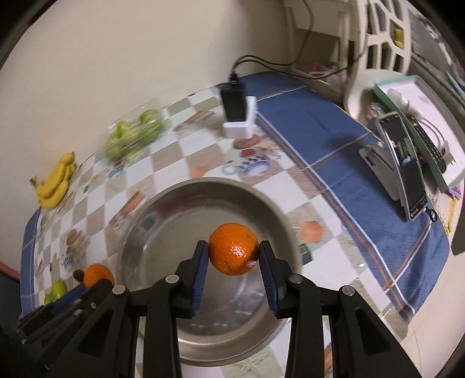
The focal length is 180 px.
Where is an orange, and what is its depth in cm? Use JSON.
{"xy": [233, 246], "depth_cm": 11.4}
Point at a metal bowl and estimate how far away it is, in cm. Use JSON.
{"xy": [234, 323], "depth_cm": 17.1}
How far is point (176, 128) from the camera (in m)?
0.375
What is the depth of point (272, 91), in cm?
39.1
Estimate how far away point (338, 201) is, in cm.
22.0
